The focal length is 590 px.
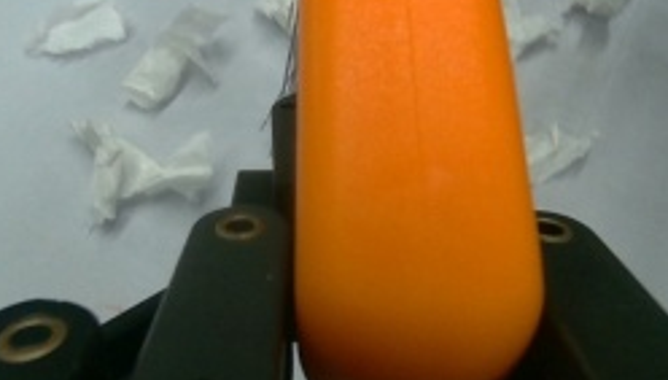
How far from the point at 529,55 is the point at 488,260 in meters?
0.242

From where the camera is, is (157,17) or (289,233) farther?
(157,17)

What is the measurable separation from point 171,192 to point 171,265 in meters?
0.031

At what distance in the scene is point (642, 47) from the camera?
0.987 ft

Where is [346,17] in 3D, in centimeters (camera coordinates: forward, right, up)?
(8.1, 0.2, 2.4)

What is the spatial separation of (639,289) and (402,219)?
0.031 m

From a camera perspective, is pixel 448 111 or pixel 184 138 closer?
pixel 448 111

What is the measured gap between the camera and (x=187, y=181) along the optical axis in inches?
8.89

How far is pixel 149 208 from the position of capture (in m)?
0.223

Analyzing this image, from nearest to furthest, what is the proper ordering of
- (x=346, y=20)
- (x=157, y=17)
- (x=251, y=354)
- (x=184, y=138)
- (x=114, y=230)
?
(x=251, y=354) → (x=346, y=20) → (x=114, y=230) → (x=184, y=138) → (x=157, y=17)

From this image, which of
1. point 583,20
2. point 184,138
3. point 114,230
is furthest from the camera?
point 583,20

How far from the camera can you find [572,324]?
6.6cm

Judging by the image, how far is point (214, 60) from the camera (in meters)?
0.261

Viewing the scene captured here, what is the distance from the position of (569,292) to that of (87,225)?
18.8cm

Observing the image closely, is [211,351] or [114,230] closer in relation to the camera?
[211,351]

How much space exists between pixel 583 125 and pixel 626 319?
8.77 inches

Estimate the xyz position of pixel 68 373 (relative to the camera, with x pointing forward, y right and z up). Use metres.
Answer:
(0.059, -0.027, -0.019)

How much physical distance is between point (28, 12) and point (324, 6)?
0.761 ft

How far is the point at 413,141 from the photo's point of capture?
0.074 m

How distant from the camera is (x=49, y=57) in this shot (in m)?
0.251

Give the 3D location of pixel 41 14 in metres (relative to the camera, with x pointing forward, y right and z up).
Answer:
(0.262, -0.133, 0.079)

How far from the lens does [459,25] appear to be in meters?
0.081

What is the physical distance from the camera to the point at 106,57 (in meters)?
0.255
